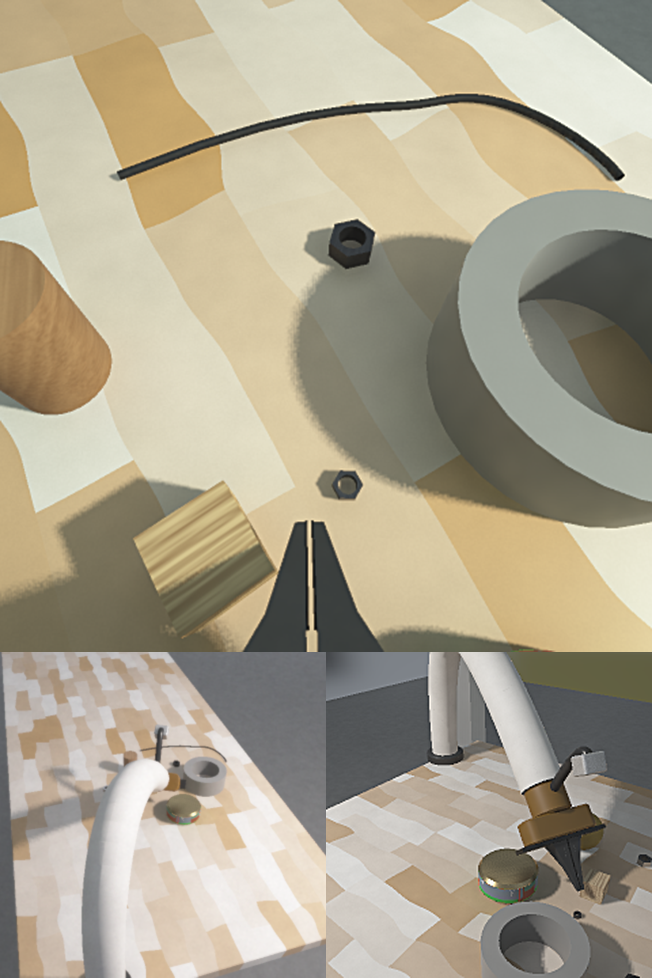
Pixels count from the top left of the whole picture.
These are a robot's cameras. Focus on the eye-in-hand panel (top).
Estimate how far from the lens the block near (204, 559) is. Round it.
14 centimeters
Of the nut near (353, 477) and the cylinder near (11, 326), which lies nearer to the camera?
the cylinder
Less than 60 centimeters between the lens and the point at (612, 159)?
yes
